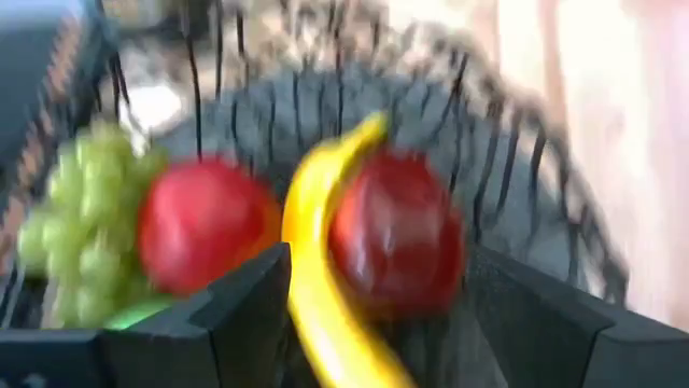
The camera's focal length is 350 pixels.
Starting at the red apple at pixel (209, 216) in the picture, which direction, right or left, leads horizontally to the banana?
right
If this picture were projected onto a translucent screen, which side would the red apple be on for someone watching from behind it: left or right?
right
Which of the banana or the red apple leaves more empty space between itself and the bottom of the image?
the red apple
